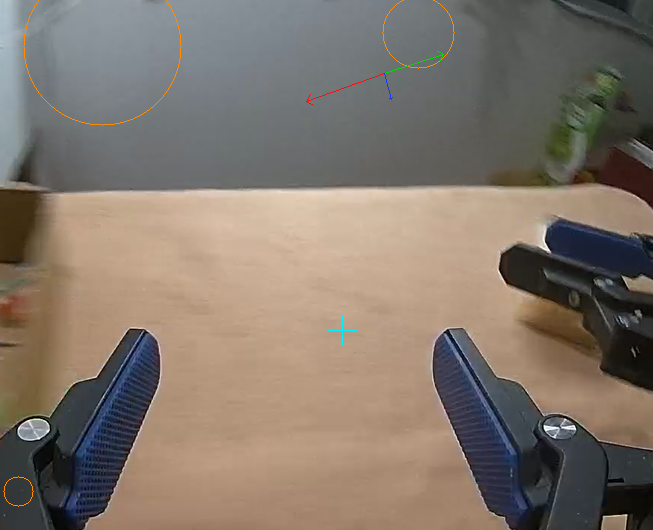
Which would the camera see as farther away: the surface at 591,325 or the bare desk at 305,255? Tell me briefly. I'd go with the bare desk at 305,255.
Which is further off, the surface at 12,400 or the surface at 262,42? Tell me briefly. It's the surface at 262,42.
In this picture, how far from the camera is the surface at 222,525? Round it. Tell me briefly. Roughly 0.19 m.
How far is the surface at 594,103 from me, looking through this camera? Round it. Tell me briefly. Maybe 0.88 m.
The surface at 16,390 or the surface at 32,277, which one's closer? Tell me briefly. The surface at 16,390 sits closer.
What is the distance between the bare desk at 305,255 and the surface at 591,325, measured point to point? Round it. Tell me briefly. That's roughly 0.23 m.
